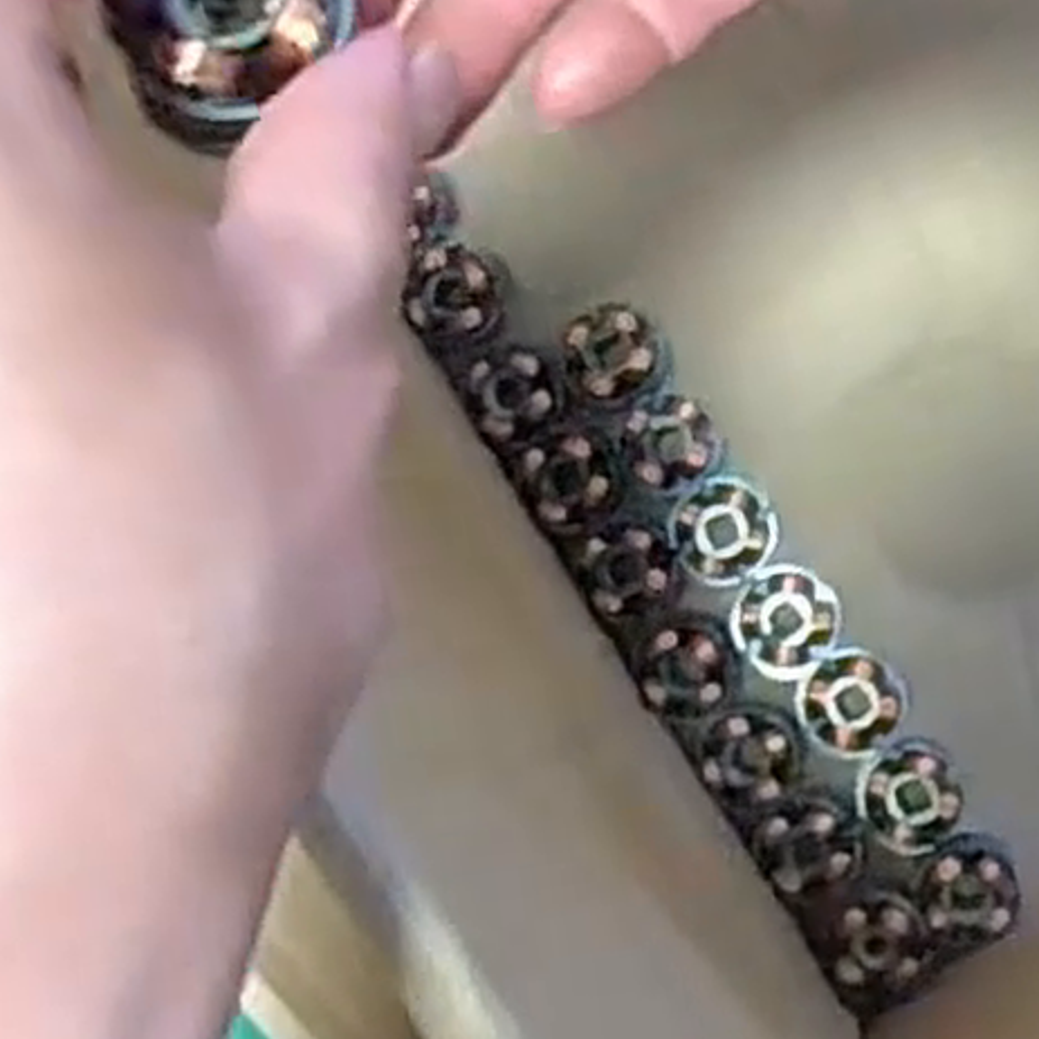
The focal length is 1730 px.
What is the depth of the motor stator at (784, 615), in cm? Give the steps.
Edges: (784, 563), (784, 682)
Real size ≈ 3.4 cm
Size in the image = 682 - 563 = 119 px
Distance = focal length × real size / size in the image = 1730 × 3.4 / 119 = 49.4 cm
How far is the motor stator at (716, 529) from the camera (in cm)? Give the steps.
Edges: (678, 562), (769, 499)
Real size ≈ 3.2 cm
Size in the image = √((769 - 678)² + (562 - 499)²) = 111 px
Distance = focal length × real size / size in the image = 1730 × 3.2 / 111 = 49.9 cm
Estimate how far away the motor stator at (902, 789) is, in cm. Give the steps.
Edges: (910, 737), (909, 856)
Real size ≈ 3.3 cm
Size in the image = √((910 - 909)² + (856 - 737)²) = 119 px
Distance = focal length × real size / size in the image = 1730 × 3.3 / 119 = 48.0 cm
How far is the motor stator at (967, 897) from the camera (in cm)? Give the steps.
Edges: (968, 832), (968, 949)
Real size ≈ 3.2 cm
Size in the image = 949 - 832 = 117 px
Distance = focal length × real size / size in the image = 1730 × 3.2 / 117 = 47.3 cm
